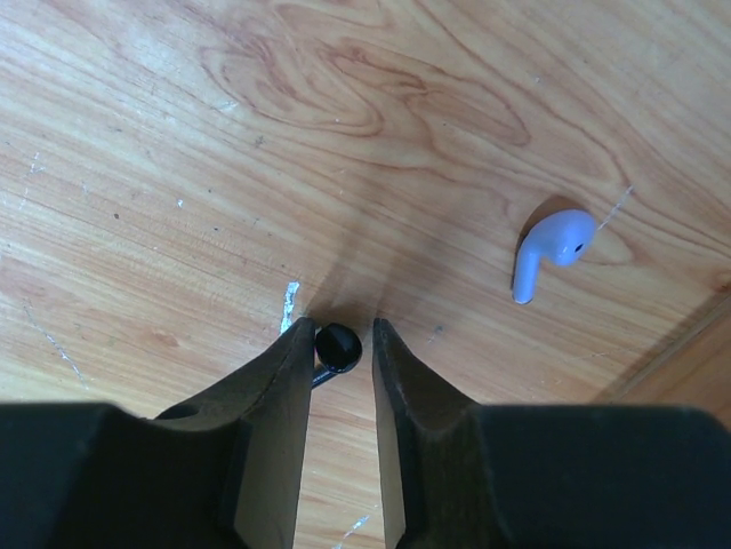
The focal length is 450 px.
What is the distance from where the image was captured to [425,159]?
0.117 m

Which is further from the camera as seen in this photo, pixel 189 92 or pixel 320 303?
pixel 320 303

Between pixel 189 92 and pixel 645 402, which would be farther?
pixel 645 402

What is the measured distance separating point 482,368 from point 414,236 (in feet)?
0.204

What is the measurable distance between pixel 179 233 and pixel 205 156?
27 millimetres

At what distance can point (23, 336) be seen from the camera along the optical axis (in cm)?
16.0

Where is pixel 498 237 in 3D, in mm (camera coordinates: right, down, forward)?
(40, -10, 130)

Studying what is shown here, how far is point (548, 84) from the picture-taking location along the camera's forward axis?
105 mm

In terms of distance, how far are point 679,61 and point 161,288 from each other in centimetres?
15.5

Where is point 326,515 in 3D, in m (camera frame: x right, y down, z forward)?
(-0.019, 0.125, 0.227)

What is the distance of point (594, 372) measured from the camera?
161 mm

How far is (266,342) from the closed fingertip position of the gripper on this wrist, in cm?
2.9

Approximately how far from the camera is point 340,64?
0.104m

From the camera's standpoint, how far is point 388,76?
10.5 cm

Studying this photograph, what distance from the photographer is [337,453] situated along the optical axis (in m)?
0.194

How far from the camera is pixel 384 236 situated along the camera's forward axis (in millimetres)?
131

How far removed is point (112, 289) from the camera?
0.146m

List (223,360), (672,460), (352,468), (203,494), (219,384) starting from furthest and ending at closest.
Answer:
(352,468), (223,360), (219,384), (203,494), (672,460)

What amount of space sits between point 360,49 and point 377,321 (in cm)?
7.9

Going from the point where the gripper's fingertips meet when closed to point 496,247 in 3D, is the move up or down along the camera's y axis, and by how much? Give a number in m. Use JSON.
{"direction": "up", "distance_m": 0.027}

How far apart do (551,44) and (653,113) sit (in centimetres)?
3.3

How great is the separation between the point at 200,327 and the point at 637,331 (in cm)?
15.0

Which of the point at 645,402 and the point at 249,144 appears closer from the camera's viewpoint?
the point at 249,144

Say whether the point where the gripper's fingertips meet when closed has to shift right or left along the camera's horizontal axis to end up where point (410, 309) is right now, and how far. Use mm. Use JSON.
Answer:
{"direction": "right", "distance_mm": 22}

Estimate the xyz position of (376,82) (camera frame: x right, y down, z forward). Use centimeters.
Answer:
(0.3, -4.5, 10.6)

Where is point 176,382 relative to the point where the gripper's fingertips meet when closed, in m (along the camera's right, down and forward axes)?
(-0.065, 0.023, 0.022)

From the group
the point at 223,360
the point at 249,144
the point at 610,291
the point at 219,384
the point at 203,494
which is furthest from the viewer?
the point at 223,360
